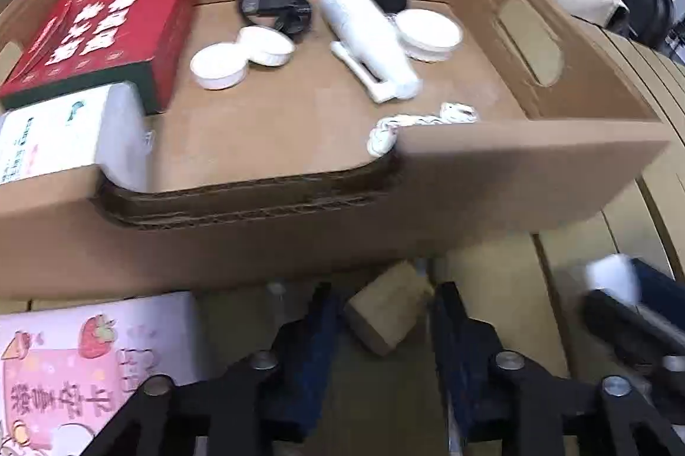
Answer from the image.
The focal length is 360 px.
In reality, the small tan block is 0.022 metres wide.
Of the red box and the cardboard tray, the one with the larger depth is the red box.
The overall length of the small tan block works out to 0.031 metres.
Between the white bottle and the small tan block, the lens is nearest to the small tan block.
